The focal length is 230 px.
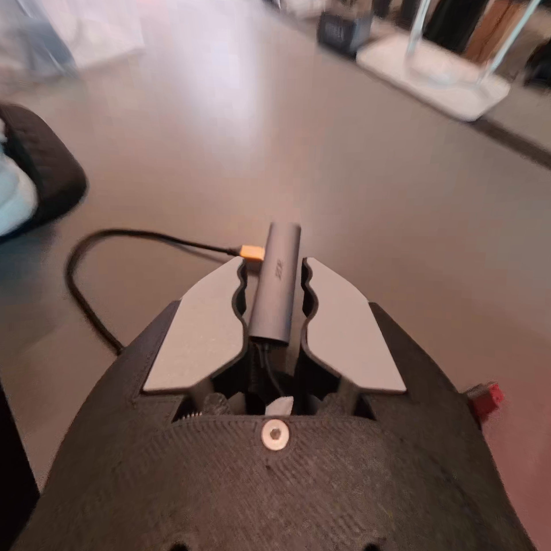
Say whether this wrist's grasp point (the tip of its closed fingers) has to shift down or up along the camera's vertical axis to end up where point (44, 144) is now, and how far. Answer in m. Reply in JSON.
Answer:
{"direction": "up", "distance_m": 0.121}

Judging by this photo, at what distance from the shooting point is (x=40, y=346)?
16.3cm

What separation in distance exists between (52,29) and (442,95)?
0.542 meters

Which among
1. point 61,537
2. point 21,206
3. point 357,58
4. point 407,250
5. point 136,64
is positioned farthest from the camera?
point 357,58

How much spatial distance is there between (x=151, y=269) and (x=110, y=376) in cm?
14.8

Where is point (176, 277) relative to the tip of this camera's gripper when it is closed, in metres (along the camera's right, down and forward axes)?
(-0.083, 0.010, 0.050)

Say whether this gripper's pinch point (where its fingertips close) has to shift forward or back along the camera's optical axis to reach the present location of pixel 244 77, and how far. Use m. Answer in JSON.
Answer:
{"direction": "forward", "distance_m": 0.205}

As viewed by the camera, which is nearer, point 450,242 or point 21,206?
point 21,206

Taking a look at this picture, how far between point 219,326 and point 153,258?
0.496 ft

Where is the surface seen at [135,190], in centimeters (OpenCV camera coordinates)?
(-14.2, -8.6, 23.4)

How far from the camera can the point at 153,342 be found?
7.5cm

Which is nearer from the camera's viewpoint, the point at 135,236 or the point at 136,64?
the point at 135,236

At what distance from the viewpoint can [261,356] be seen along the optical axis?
150 millimetres

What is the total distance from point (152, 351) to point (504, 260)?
0.308m

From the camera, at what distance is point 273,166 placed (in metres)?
0.266

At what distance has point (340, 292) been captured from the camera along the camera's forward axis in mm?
100

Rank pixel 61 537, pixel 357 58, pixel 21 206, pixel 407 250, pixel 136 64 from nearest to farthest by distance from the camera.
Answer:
pixel 61 537
pixel 21 206
pixel 407 250
pixel 136 64
pixel 357 58

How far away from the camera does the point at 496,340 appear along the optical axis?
0.619 ft

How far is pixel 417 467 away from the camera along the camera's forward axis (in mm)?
45

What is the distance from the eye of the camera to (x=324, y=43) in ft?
1.336

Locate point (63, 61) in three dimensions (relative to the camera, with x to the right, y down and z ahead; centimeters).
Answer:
(-28.6, -28.9, 31.2)

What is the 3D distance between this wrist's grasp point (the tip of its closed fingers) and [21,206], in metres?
0.189

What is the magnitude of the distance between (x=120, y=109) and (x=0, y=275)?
239 mm

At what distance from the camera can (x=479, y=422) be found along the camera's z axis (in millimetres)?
156

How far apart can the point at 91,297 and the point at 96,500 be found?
0.182 meters

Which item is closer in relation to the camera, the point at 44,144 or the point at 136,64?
the point at 44,144

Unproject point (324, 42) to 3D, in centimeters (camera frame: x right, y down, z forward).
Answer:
(8.6, -41.1, 40.8)
